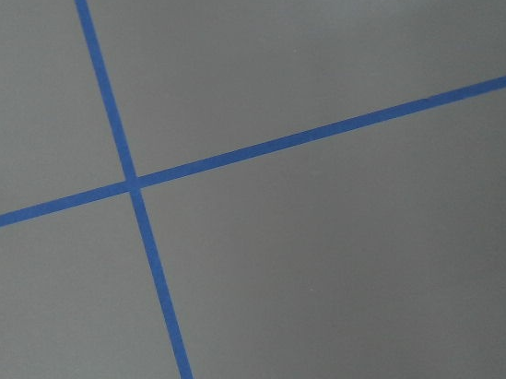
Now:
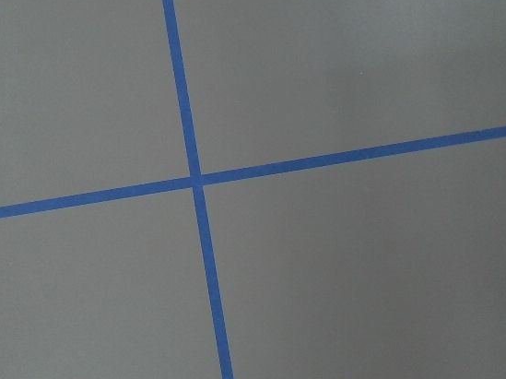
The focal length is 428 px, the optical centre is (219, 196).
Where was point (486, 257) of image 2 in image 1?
[444, 230]
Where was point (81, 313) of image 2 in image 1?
[27, 336]
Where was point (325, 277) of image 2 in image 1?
[279, 269]
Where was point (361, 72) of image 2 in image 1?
[295, 49]
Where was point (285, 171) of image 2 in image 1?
[225, 163]
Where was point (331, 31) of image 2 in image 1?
[258, 9]
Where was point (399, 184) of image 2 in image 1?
[346, 164]
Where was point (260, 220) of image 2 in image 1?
[204, 218]
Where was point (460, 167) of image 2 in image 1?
[408, 139]
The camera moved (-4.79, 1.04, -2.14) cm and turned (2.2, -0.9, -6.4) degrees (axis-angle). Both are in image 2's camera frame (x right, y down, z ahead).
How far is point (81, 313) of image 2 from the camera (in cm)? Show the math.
In image 1: (27, 336)
Lens distortion: small
With the camera's turn undone = (27, 336) rotated by (-2.2, 0.9, 6.4) degrees = (17, 331)
Shift in x = 17 − 81 = -64 px
Pixels from centre = 17 − 219 = -202 px
Depth = (focal length × move right − pixels from centre × move ahead) / shift = (428 × (-4.79) − (-202) × (-2.14)) / (-64) = (-2050.12 − 432.28) / (-64) = -2482.4 / (-64) = 38.8 cm
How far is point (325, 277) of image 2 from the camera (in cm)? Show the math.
In image 1: (279, 269)
Lens distortion: small
With the camera's turn undone = (279, 269) rotated by (-2.2, 0.9, 6.4) degrees = (277, 293)
Shift in x = 277 − 325 = -48 px
Pixels from centre = 277 − 219 = 58 px
Depth = (focal length × move right − pixels from centre × move ahead) / shift = (428 × (-4.79) − 58 × (-2.14)) / (-48) = (-2050.12 − (-124.12)) / (-48) = -1926 / (-48) = 40.1 cm
